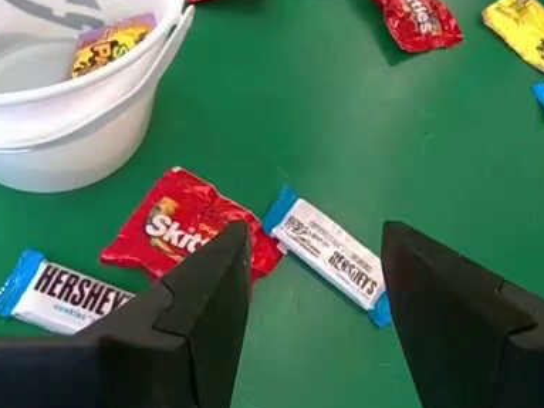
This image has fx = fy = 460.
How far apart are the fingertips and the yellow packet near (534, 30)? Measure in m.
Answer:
0.385 m
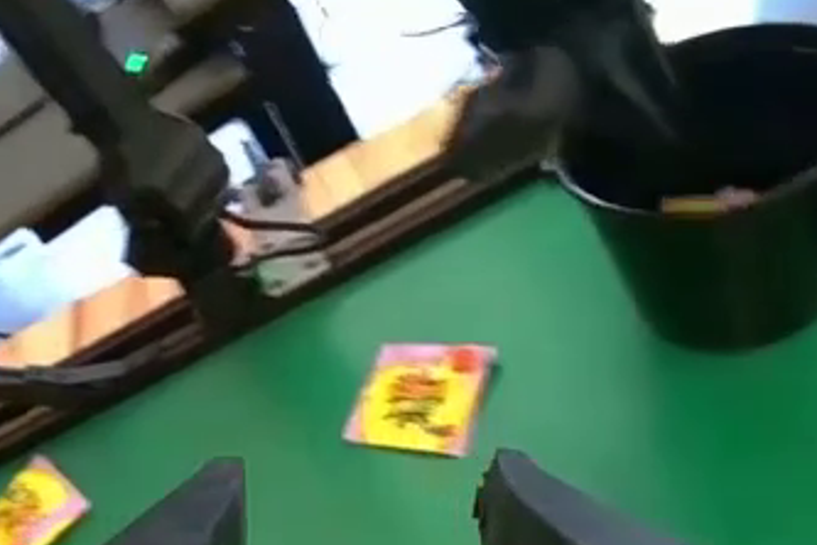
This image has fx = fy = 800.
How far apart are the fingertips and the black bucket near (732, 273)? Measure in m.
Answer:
0.332 m
